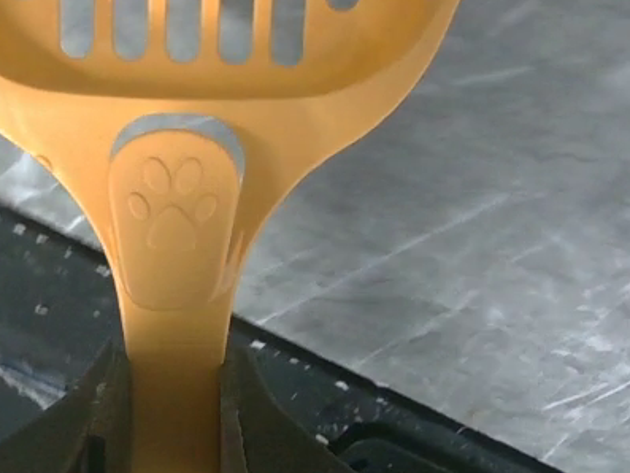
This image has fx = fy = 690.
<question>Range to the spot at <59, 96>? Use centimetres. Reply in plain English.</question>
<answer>Roughly 10.6 cm from the viewpoint.</answer>
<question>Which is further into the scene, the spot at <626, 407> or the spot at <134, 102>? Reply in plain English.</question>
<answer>The spot at <626, 407>.</answer>
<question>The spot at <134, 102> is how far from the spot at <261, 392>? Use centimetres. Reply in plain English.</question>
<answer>It comes to 5.0 cm.</answer>
